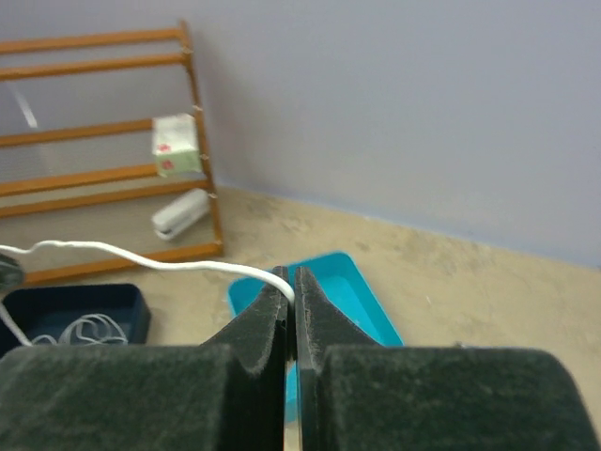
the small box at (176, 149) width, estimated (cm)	5.8
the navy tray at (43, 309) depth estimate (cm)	57.6
